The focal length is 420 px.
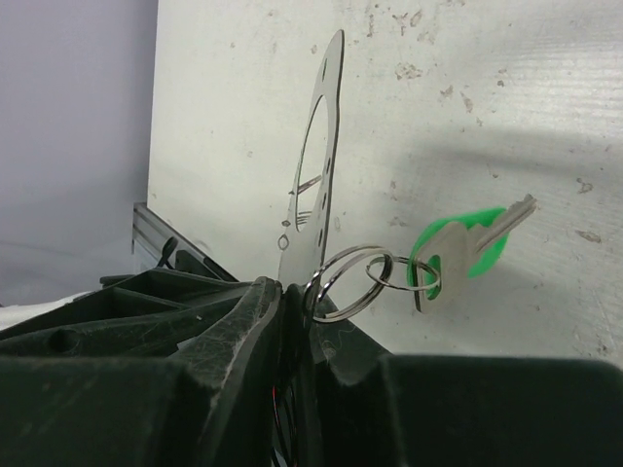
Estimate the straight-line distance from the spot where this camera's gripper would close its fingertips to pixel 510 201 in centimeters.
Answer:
14.9

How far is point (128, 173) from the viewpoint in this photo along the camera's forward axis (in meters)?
0.68

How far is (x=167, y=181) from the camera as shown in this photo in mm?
603

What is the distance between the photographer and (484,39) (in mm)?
239

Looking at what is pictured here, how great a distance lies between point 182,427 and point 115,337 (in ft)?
0.46

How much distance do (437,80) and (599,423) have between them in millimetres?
262

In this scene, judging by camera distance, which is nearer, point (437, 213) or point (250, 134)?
point (437, 213)

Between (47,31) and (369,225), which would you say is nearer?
(369,225)

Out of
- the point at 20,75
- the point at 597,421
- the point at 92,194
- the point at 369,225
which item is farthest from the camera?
the point at 92,194

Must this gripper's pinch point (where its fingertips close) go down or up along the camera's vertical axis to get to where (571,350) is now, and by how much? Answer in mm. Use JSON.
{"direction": "down", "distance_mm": 41}

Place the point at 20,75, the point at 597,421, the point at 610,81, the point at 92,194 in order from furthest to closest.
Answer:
the point at 92,194 > the point at 20,75 > the point at 610,81 > the point at 597,421

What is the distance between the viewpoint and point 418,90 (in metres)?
0.27

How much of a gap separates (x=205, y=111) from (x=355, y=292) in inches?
11.95

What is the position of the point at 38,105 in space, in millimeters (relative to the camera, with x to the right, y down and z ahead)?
(-382, -179, 570)

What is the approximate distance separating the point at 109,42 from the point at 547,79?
23.69 inches

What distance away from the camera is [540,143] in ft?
0.72

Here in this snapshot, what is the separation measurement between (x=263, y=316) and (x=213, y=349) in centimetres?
2.2

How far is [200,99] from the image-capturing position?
1.676 feet

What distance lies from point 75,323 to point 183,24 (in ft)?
1.56

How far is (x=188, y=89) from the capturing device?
531 millimetres

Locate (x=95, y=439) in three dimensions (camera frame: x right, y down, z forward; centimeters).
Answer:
(-1.5, 1.5, 2.9)

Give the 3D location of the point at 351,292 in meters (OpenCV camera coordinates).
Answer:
(0.031, 0.046, 0.331)

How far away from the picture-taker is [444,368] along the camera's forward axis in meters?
0.03

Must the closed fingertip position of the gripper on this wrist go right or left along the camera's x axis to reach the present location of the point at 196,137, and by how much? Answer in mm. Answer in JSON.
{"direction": "left", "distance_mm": 136}

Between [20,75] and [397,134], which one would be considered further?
[20,75]

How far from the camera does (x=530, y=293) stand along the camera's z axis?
0.753 feet

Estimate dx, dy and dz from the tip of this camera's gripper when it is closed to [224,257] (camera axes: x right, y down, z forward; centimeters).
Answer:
(-9.2, 1.0, 33.7)
